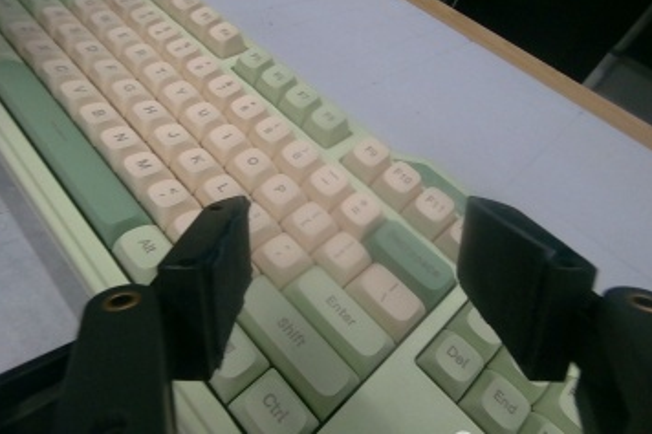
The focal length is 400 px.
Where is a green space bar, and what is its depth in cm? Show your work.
Position in the image: (107, 204)
Opposite edges: (47, 162), (82, 135)
Apparent span = √((82 - 47)² + (162 - 135)²) = 44 px
True span ≈ 1.7 cm
Depth = focal length · true span / apparent span = 400 · 1.7 / 44 = 15.5 cm
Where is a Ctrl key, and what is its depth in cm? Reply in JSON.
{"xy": [268, 411], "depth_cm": 11.6}
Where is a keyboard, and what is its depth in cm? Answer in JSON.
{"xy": [147, 118], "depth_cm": 17.8}
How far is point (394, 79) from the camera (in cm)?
30.5
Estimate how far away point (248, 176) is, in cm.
16.9
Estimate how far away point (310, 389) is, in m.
0.12
